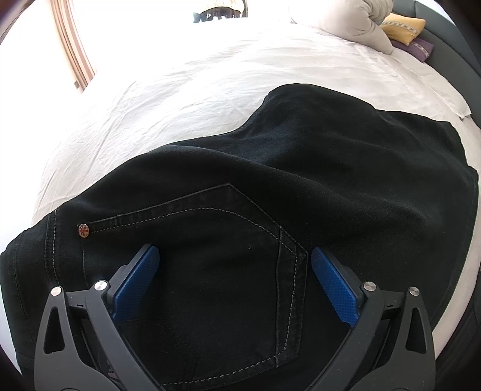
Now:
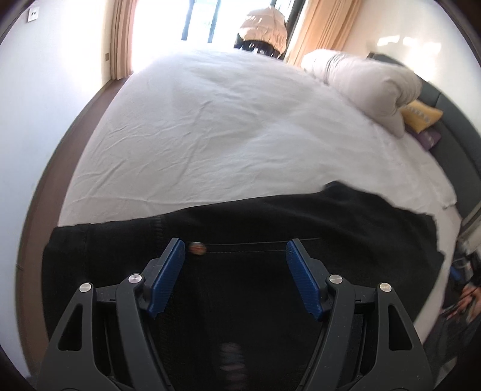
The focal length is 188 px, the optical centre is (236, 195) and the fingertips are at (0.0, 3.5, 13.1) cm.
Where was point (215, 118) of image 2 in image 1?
[136, 93]
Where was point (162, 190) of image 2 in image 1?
[78, 182]
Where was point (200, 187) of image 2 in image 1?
[103, 166]
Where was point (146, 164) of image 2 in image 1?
[69, 165]
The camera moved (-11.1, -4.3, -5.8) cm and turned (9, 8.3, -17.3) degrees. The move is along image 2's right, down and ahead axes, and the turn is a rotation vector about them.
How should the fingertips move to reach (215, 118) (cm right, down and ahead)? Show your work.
In image 1: (136, 93)
Lens distortion: too large to triangulate
Depth by eye ≈ 30.8 cm
Right of the camera ≈ -3.7 cm
Down from the camera ≈ -13.4 cm
From the fingertips = (right, down, depth) - fingertips = (-3.7, -13.4, 30.8) - (0.0, 3.5, 13.1) = (-3.7, -16.9, 17.7) cm
Would closing now pinch that exact spot? no
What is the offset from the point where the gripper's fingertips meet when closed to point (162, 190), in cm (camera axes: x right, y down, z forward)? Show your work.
In image 1: (78, 182)
Lens distortion: too large to triangulate
Depth by eye ≈ 18.4 cm
Right of the camera ≈ -7.7 cm
Down from the camera ≈ -0.5 cm
From the fingertips = (right, down, depth) - fingertips = (-7.7, -0.5, 18.4) - (0.0, 3.5, 13.1) = (-7.7, -4.0, 5.3) cm
Would closing now pinch that exact spot? no
